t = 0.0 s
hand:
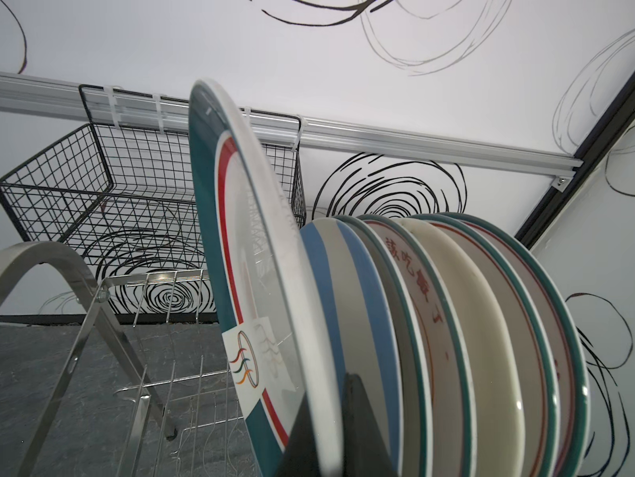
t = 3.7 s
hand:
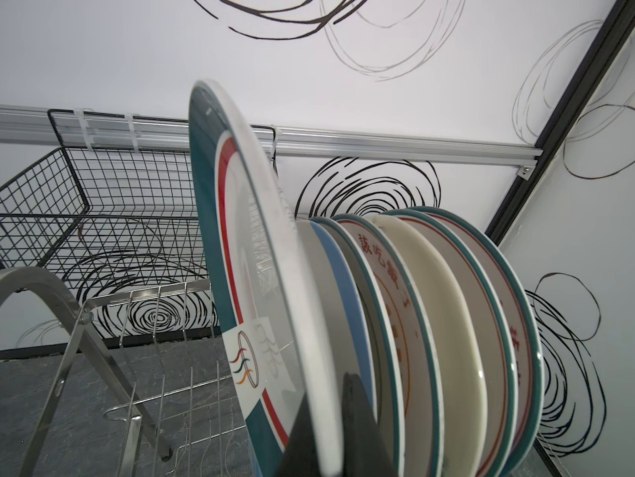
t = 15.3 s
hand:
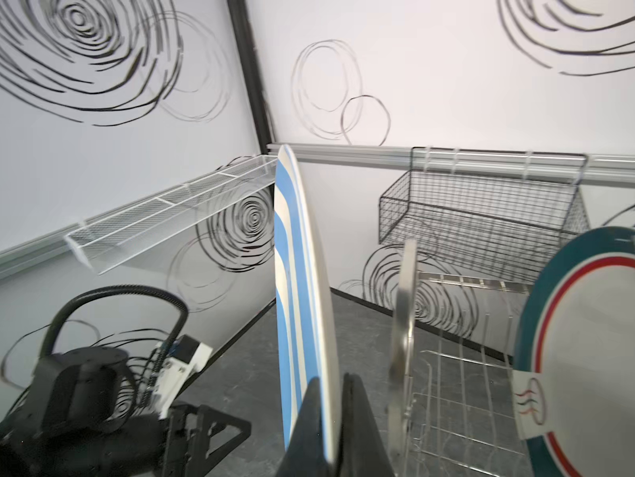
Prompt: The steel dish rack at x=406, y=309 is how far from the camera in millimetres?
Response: 207

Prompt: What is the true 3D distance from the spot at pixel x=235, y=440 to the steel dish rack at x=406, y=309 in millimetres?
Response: 293

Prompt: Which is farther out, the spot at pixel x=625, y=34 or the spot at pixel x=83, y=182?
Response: spot at pixel x=83, y=182

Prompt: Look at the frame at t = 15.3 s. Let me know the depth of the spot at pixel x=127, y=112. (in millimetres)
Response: 523

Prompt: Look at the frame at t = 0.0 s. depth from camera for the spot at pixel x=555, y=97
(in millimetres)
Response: 406

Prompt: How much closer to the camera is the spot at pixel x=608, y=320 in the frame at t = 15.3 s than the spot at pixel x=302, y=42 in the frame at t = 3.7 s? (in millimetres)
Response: 157

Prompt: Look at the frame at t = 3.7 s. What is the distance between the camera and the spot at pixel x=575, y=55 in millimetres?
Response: 420

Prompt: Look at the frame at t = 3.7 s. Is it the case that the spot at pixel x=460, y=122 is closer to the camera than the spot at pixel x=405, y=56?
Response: No

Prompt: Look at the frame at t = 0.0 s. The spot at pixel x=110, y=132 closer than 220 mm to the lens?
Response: No

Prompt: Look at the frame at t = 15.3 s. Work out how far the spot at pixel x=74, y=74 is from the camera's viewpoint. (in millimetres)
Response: 459

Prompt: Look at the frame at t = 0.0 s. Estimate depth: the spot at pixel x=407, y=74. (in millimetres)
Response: 372

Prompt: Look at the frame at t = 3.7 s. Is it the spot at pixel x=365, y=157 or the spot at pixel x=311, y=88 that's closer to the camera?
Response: spot at pixel x=311, y=88

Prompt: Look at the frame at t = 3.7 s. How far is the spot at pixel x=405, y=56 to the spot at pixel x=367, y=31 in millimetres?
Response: 68

